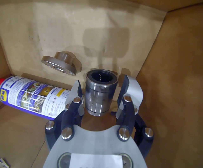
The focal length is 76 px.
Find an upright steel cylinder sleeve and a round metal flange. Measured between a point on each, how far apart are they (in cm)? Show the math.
Upright steel cylinder sleeve: pixel (100, 94), depth ≈ 10.6 cm
Round metal flange: pixel (61, 65), depth ≈ 10.8 cm
Gap in the image plane ≈ 6.9 cm
Depth gap = 10.8 - 10.6 = 0.2 cm
Total distance = √(gap in the image plane² + depth gap²) = √(6.9² + 0.2²) = 6.9 cm
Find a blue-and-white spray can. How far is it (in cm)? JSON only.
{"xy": [31, 97], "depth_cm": 12.5}
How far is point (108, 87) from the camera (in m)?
0.10
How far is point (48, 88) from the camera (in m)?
0.14
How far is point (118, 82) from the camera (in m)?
0.15
